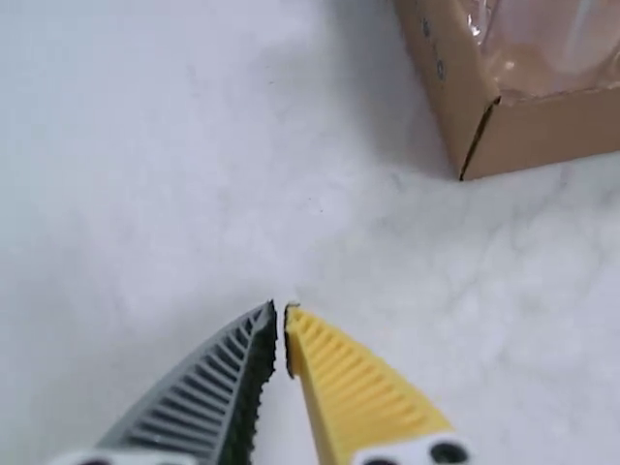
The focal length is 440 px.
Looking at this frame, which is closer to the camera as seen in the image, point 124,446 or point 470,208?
point 124,446

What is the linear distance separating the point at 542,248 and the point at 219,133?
0.477ft

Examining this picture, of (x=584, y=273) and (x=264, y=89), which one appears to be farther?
(x=264, y=89)

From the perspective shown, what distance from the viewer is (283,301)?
167 millimetres

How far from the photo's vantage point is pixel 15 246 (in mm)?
189

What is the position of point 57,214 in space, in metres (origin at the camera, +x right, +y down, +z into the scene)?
(-0.112, -0.008, 0.194)

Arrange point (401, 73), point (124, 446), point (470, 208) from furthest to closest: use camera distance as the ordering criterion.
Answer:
point (401, 73) > point (470, 208) > point (124, 446)

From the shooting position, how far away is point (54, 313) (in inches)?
6.86

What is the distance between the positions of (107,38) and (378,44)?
14.6 centimetres

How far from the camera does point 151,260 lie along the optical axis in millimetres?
180

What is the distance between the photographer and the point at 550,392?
5.76 inches

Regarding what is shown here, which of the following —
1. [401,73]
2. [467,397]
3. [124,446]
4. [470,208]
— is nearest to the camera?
[124,446]

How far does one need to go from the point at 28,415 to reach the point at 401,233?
15.4 centimetres

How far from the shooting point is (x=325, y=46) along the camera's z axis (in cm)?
22.1

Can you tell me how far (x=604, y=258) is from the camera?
0.163 m

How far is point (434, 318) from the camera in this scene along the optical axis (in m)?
0.159

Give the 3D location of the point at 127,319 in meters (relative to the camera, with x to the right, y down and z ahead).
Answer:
(-0.071, 0.033, 0.170)

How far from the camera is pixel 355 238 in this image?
6.90 inches

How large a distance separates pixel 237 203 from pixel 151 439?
0.119m

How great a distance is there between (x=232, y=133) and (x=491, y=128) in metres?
0.112

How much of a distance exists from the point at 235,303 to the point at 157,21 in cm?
16.9

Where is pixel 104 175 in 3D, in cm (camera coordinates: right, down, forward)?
(-9.4, -2.6, 20.0)
